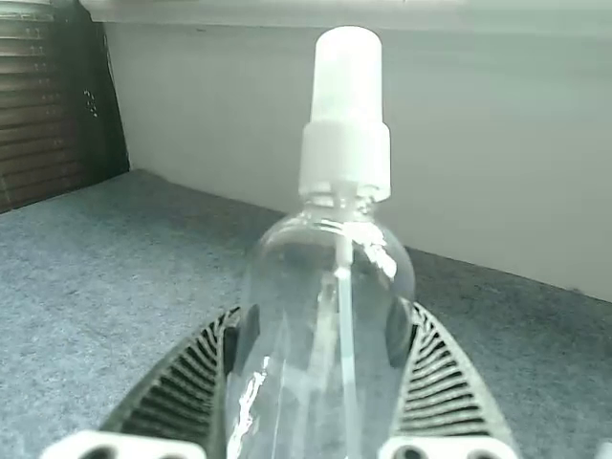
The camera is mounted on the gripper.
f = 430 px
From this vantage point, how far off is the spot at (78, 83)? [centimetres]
Approximately 65.3 centimeters.
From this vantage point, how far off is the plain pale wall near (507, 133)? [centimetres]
Approximately 42.3 centimeters.
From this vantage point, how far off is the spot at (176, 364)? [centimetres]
Approximately 9.6 centimeters.
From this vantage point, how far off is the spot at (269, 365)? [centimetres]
Approximately 10.7 centimeters.
